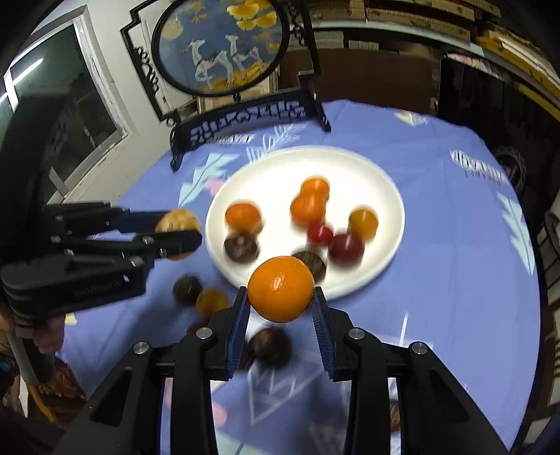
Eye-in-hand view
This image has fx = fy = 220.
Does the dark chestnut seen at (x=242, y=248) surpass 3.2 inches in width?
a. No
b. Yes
a

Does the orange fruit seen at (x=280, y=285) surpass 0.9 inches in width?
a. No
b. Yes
b

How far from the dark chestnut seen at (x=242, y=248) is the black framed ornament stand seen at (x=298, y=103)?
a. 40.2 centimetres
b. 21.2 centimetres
a

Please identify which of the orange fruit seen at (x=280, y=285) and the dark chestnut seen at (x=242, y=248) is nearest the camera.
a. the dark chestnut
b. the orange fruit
b

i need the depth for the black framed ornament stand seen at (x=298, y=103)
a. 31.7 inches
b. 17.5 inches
b

